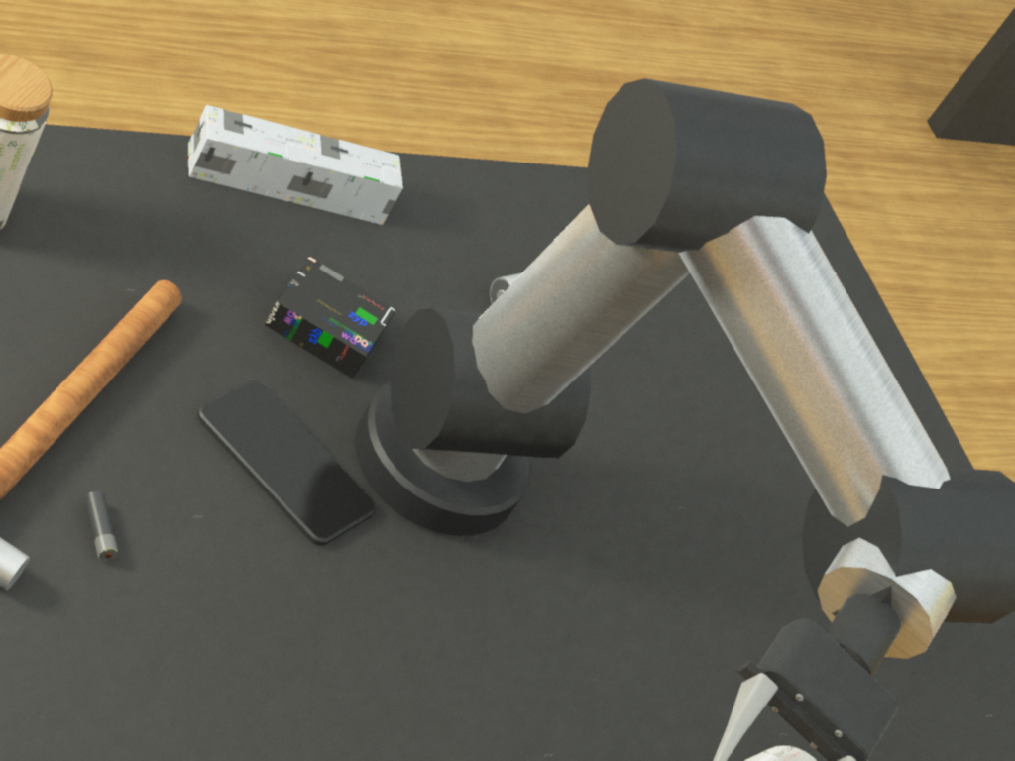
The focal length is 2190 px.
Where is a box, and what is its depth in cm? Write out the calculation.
Location: (294, 165)
Edges: (191, 139), (400, 191)
Span in the image = sqrt((400 - 191)^2 + (191 - 139)^2) = 215 px
Actual span ≈ 18.1 cm
Depth = focal length * actual span / span in the image = 2190 * 18.1 / 215 = 184.4 cm
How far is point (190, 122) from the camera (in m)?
2.870
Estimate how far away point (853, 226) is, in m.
3.378
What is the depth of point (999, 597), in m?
1.466
